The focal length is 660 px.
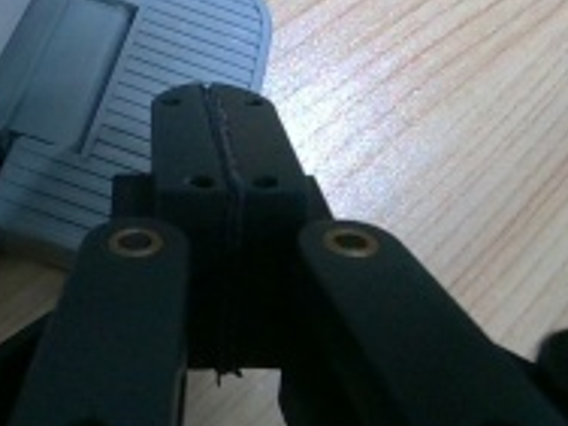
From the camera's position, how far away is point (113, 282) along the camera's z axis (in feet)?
0.220

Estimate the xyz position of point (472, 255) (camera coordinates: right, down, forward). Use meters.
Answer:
(0.034, 0.008, 0.133)

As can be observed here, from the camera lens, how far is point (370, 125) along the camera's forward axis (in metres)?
0.141

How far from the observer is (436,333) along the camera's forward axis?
0.215 ft

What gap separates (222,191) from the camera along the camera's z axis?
81mm

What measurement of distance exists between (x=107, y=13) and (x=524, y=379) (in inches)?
3.73

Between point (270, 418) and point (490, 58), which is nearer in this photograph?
point (270, 418)

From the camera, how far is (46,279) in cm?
11.0

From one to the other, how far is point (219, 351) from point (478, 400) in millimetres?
37

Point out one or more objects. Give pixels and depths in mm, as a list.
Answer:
- pedal [152, 77]: 118 mm

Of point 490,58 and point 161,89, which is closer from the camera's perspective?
point 161,89

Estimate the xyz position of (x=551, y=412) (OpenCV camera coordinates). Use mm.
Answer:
(20, 15, 58)

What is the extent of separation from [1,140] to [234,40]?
1.92 inches

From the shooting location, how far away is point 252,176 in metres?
0.084

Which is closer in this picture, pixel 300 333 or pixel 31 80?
pixel 300 333

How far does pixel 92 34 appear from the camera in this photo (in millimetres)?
117

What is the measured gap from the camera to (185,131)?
0.092 metres
